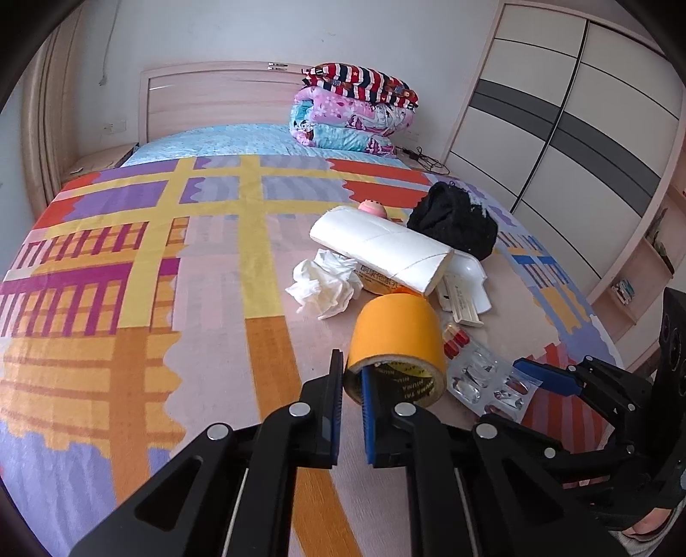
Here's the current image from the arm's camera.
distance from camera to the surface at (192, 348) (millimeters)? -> 128 millimeters
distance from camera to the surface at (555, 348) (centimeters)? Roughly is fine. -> 22 centimeters
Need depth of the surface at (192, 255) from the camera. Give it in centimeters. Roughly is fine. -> 17 centimeters
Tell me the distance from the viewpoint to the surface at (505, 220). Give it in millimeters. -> 416 millimeters
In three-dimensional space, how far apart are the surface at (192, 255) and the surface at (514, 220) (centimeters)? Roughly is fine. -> 54 centimeters
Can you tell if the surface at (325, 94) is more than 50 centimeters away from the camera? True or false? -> true
